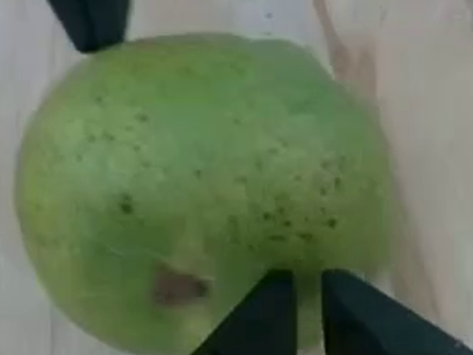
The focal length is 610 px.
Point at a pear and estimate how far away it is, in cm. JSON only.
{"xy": [204, 167], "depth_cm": 10.8}
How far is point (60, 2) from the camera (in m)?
0.123
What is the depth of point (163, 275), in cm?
11.1
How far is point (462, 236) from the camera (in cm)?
16.4
